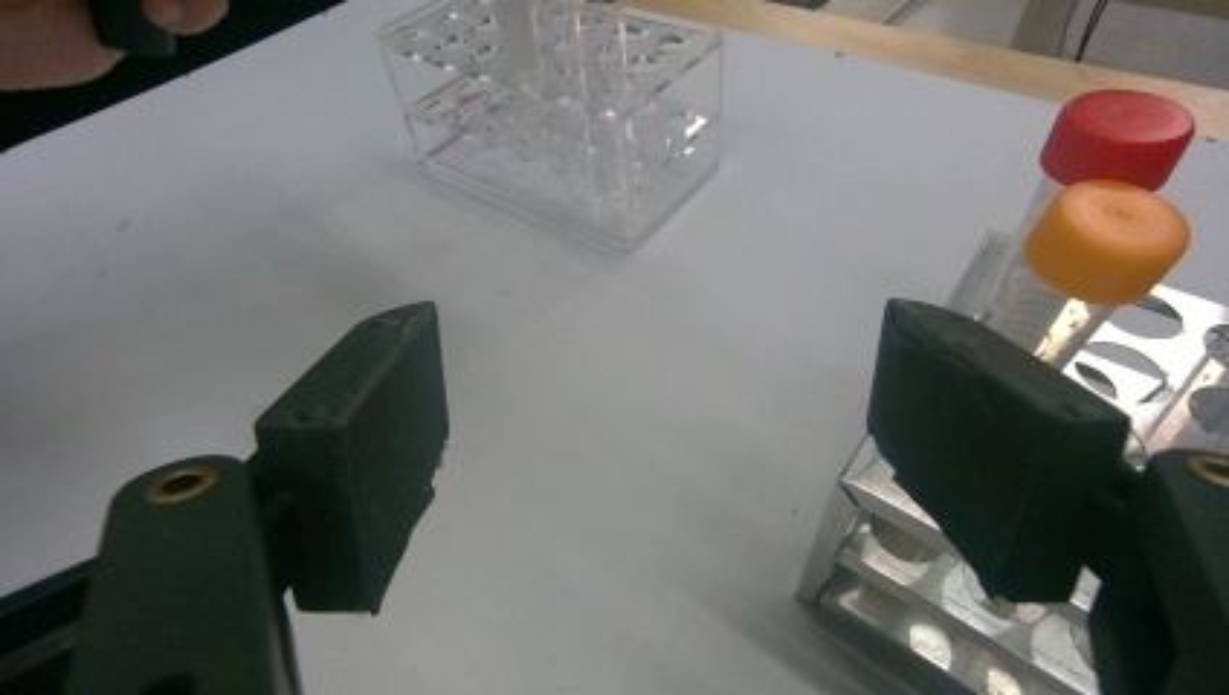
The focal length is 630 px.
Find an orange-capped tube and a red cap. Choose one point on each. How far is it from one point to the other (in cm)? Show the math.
Orange-capped tube: pixel (1108, 241), depth ~ 10.1 cm
Red cap: pixel (1123, 131), depth ~ 11.1 cm
Offset in the image plane ~ 2.3 cm
Depth offset = 11.1 - 10.1 = 1.0 cm
Total distance = sqrt(offset in the image plane**2 + depth offset**2) = sqrt(2.3**2 + 1.0**2) = 2.5 cm
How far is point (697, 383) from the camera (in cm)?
24.7
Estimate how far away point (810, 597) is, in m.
0.185
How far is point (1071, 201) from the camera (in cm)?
10.7
